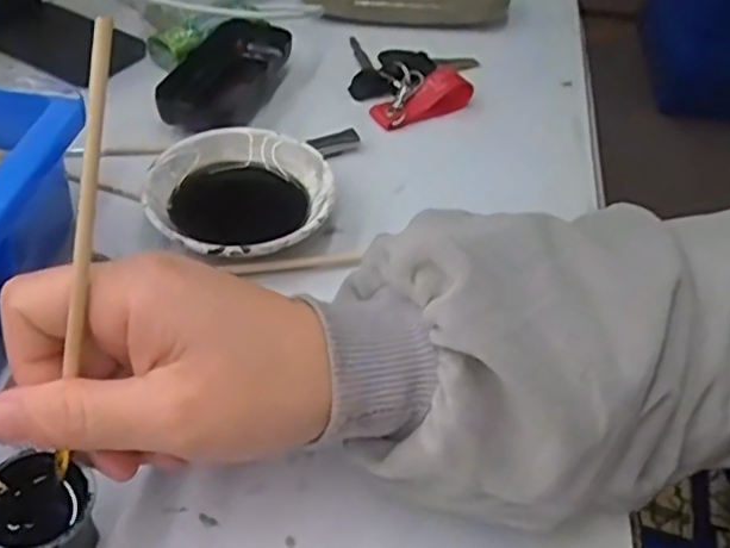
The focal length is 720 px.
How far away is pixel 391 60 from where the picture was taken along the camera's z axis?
0.473 m

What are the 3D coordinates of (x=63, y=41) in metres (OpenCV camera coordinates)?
(-0.209, -0.162, 0.488)

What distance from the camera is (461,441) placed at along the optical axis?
227 millimetres

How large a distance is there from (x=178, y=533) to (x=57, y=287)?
108 mm

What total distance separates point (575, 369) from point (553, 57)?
329 millimetres

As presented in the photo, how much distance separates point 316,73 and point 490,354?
1.055 ft

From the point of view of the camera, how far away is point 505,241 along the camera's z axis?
256 millimetres

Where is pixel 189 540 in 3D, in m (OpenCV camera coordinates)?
(-0.064, 0.097, 0.259)

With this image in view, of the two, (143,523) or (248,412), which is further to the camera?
(143,523)

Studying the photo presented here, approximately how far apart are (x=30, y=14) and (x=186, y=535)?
1.329 feet

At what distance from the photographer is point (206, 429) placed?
0.681 ft

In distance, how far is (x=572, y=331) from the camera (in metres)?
0.241

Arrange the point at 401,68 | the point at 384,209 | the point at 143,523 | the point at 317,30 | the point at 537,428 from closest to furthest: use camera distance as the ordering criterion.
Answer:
the point at 537,428
the point at 143,523
the point at 384,209
the point at 401,68
the point at 317,30

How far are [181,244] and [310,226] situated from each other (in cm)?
6.1

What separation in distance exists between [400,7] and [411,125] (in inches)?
4.88

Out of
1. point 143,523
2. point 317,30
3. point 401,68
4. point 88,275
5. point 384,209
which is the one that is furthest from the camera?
point 317,30

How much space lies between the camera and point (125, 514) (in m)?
0.265

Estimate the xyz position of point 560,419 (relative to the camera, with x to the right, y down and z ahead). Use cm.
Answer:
(6.0, 4.5, 22.7)

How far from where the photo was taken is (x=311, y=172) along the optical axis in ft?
1.251

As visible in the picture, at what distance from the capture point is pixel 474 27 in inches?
21.18

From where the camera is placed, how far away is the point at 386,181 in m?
0.409

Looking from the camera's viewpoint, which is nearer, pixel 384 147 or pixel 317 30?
pixel 384 147

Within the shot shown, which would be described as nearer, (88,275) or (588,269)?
(88,275)
